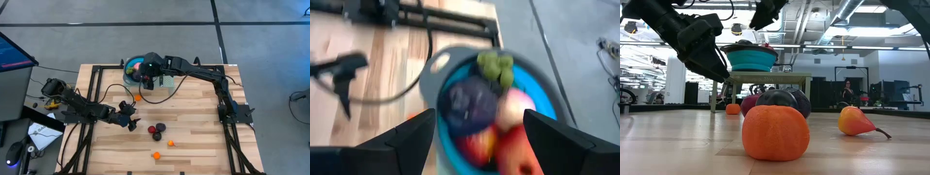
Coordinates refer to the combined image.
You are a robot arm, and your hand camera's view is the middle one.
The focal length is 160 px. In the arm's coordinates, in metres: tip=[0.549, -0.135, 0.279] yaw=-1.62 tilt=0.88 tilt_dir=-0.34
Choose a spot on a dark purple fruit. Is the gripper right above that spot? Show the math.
Dark purple fruit: pixel (467, 105)
Going straight down, the gripper lands at: (450, 136)
Error right in the image ≈ 0.011 m
Error up in the image ≈ 0.028 m
Image right, in the arm's axes = (cos(yaw), sin(yaw)) = (cos(-1.62), sin(-1.62)) = (-0.049, -0.999)
Image up, in the arm's axes = (-sin(yaw), cos(yaw)) = (0.999, -0.049)
Move = error right × image right + error up × image up = 0.011 × (-0.049, -0.999) + 0.028 × (0.999, -0.049) = (0.027, -0.012) m
New position = tip + move = (0.549, -0.135) + (0.027, -0.012) = (0.576, -0.147) m
Length of the move = √(0.027² + (-0.012)²) = 0.030 m
Lined up (within 0.02 m)? 0.030 ≥ 0.02, so no
